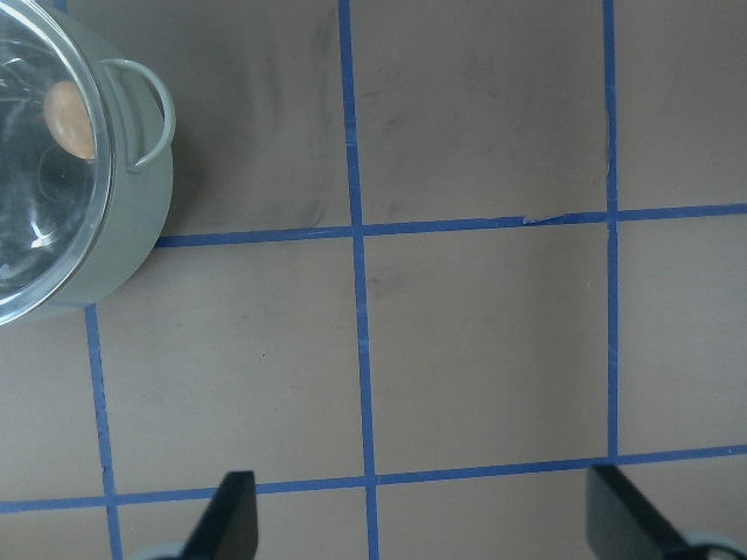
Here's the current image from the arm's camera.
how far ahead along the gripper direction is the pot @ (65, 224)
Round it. 28 centimetres
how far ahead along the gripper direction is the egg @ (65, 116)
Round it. 25 centimetres
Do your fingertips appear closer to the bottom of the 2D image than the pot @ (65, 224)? Yes
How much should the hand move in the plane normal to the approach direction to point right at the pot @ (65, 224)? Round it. Left: 26 centimetres, up: 8 centimetres
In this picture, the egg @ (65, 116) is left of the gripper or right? Left
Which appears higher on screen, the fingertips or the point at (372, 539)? The fingertips
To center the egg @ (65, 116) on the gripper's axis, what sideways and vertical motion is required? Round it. Left: 24 centimetres, up: 16 centimetres
